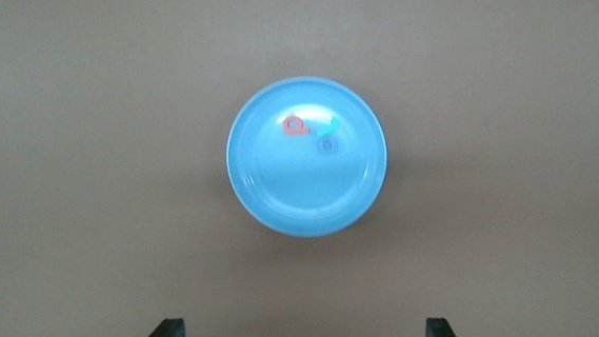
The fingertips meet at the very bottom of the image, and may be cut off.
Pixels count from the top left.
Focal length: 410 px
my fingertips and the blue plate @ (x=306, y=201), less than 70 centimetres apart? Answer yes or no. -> yes
